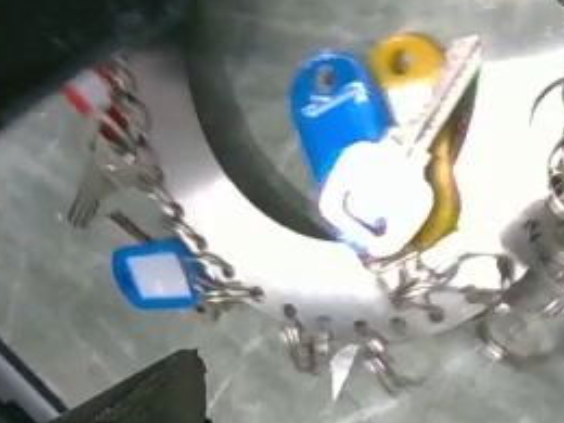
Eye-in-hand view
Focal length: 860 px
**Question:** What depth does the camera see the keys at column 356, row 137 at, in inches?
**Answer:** 7.7 inches

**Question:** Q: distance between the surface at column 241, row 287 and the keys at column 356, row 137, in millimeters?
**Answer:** 70 millimeters

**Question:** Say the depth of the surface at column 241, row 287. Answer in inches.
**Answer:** 9.7 inches

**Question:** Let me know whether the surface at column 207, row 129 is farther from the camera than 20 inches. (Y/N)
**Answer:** N

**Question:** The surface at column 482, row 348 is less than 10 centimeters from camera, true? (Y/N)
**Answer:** N

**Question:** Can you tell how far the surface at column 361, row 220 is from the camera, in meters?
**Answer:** 0.197 meters

